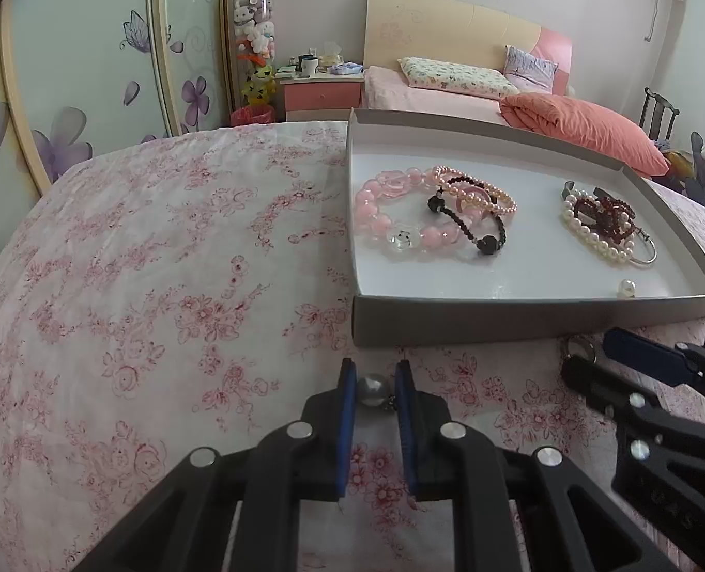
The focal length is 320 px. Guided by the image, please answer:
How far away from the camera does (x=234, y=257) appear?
0.17m

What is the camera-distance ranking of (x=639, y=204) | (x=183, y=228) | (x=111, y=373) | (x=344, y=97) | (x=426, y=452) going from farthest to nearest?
1. (x=344, y=97)
2. (x=639, y=204)
3. (x=183, y=228)
4. (x=111, y=373)
5. (x=426, y=452)

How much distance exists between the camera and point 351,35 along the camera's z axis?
5.066 ft

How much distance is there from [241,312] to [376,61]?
205.6cm

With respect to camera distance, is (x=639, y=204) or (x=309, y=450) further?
(x=639, y=204)

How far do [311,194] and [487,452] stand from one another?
0.19 meters

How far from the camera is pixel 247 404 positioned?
119 mm

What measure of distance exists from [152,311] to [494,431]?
0.578ft

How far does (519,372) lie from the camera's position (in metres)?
0.13

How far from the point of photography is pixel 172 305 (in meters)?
0.15

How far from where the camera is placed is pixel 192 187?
22.3 centimetres

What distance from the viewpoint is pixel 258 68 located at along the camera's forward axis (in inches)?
60.07

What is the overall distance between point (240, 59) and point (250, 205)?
6.413 ft

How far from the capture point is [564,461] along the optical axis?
0.182ft

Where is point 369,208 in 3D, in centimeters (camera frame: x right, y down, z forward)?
(1.0, -4.6, 18.4)

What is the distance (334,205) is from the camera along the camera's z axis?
0.671 feet

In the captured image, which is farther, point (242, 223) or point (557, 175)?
point (557, 175)

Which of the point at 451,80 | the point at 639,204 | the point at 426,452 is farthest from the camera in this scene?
the point at 451,80

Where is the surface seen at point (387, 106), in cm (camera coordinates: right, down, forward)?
(13.8, -76.5, 119.3)

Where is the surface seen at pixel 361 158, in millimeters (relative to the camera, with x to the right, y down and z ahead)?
(6, -105, 245)

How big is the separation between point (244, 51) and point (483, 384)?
2066 mm

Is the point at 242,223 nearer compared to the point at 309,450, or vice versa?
the point at 309,450

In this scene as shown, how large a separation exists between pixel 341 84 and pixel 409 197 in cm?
169.1
